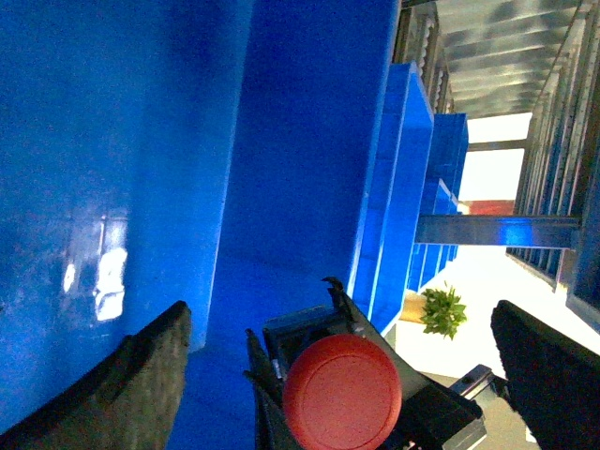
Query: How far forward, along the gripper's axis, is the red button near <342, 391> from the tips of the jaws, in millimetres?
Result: 9 millimetres
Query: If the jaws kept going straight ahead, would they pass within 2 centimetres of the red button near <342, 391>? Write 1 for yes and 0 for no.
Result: 0
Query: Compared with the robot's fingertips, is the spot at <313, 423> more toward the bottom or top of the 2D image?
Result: bottom
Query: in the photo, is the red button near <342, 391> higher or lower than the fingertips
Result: lower
